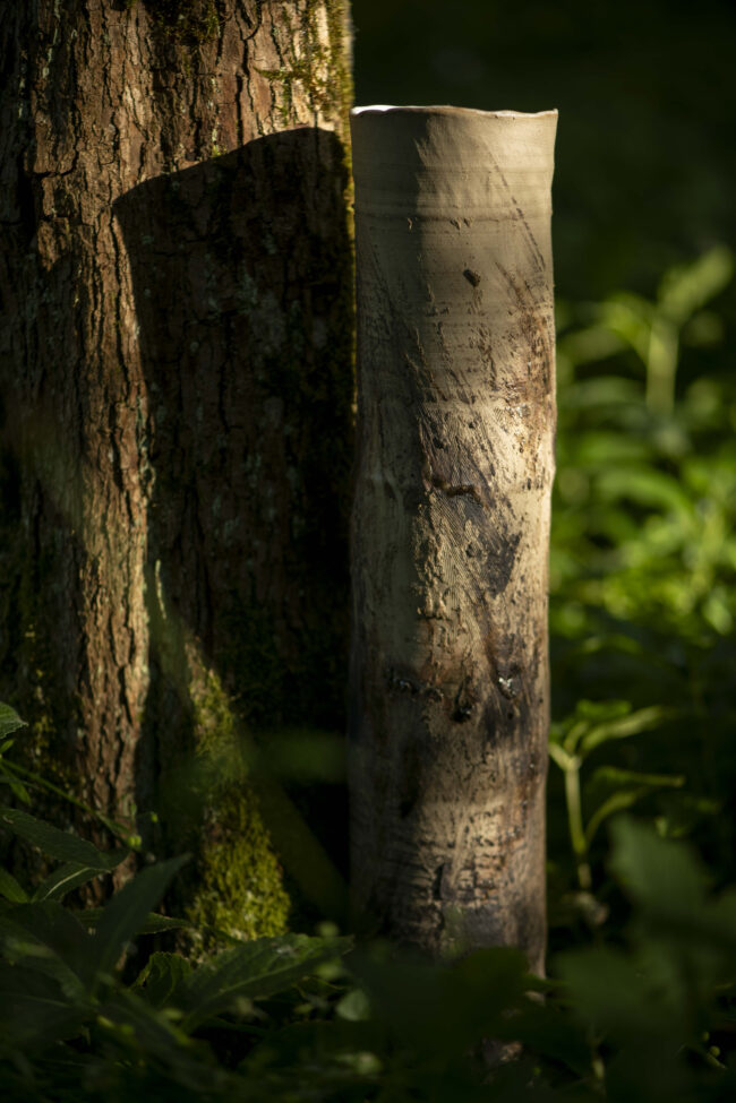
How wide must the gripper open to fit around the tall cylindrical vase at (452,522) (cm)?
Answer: ~10 cm
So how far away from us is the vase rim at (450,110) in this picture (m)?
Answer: ~0.65 m
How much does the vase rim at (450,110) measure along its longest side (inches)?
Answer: ~4 in
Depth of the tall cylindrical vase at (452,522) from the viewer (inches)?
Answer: ~27 in
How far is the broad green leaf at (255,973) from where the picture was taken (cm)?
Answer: ~62 cm
